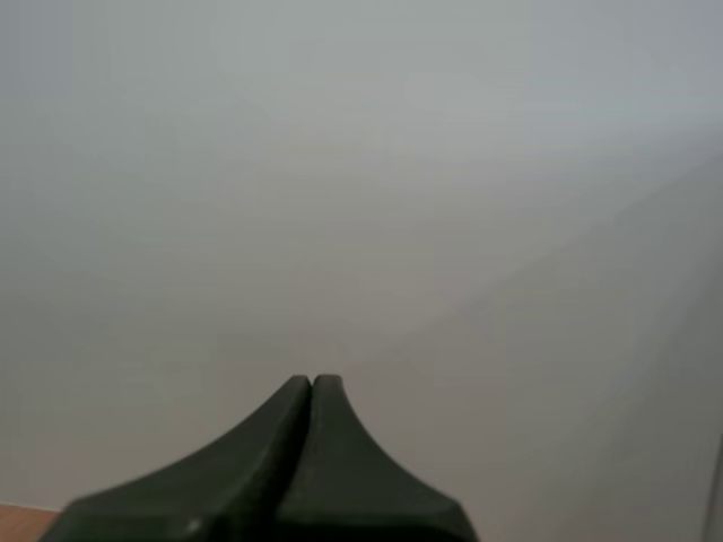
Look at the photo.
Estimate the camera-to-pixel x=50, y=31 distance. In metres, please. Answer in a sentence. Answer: The camera sees pixel x=50, y=31 at a depth of 0.528 meters.
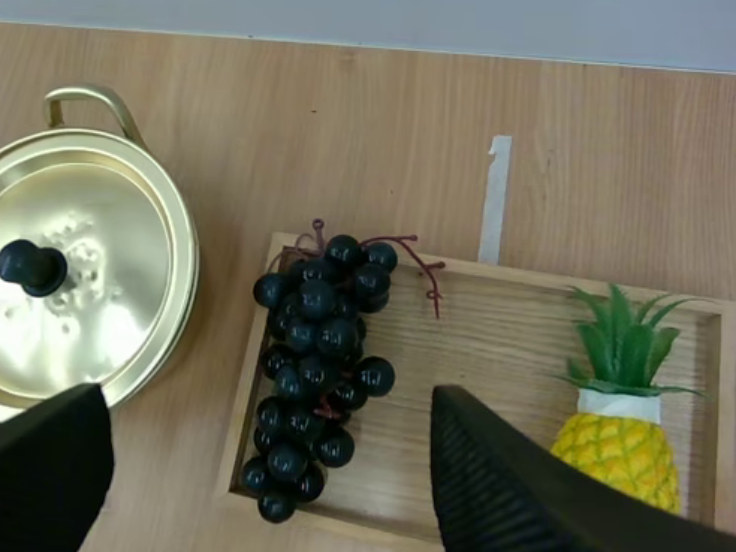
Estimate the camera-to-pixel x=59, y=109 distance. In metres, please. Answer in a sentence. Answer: The camera sees pixel x=59, y=109 at a depth of 0.331 meters.
